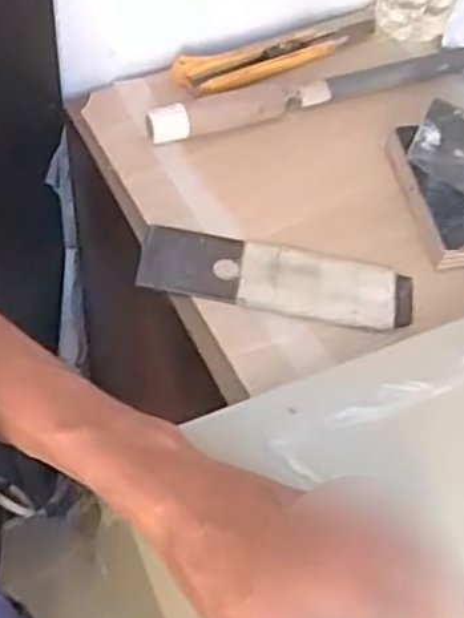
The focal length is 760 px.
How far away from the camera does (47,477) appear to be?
1307 mm

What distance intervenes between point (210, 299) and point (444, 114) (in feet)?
0.666

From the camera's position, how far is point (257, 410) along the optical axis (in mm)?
447

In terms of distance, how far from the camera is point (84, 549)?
1.357 metres

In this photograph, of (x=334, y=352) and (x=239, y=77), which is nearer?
(x=334, y=352)

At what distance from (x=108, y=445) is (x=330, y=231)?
25.6 centimetres

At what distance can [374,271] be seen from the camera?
0.533m

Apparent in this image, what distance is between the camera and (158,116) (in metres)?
0.561

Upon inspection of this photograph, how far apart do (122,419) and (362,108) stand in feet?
1.219

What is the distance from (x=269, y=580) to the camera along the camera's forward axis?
341mm

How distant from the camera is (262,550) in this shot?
349 millimetres

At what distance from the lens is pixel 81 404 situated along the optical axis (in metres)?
0.372

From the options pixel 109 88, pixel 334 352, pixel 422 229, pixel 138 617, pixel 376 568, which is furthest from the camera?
pixel 138 617

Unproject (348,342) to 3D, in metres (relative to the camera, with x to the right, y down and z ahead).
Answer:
(0.075, 0.020, 0.501)

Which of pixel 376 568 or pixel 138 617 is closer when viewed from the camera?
pixel 376 568

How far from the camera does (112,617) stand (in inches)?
52.14

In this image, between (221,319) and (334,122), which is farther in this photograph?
(334,122)

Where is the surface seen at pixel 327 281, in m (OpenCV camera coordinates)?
(0.065, -0.020, 0.525)

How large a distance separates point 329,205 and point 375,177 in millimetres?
50

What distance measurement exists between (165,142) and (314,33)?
19.2 cm

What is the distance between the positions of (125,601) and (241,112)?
0.994 m

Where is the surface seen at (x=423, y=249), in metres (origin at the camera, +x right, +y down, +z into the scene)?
(0.134, -0.043, 0.544)

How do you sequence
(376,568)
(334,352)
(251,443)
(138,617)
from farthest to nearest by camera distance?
1. (138,617)
2. (334,352)
3. (251,443)
4. (376,568)
